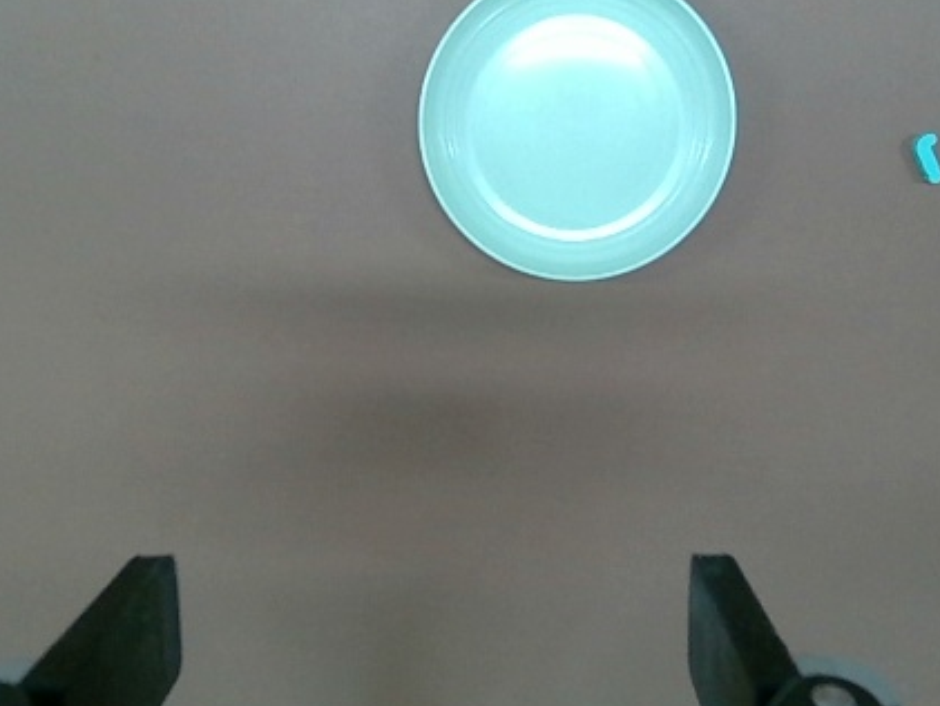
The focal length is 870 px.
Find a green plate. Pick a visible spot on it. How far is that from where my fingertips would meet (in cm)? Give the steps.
Where the fingertips would meet: at (437, 573), depth ≈ 16.4 cm
Green plate: at (577, 97), depth ≈ 55.5 cm
Ahead = object depth - fingertip depth = 55.5 - 16.4 = 39.1 cm
Right of the fingertips ≈ 6.5 cm
Down from the fingertips ≈ -15.8 cm
Distance = √(ahead² + right² + down²) = √(39.1² + 6.5² + (-15.8)²) = 42.7 cm
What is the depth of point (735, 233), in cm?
57.5
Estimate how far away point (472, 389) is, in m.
0.59
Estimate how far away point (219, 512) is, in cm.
60.8
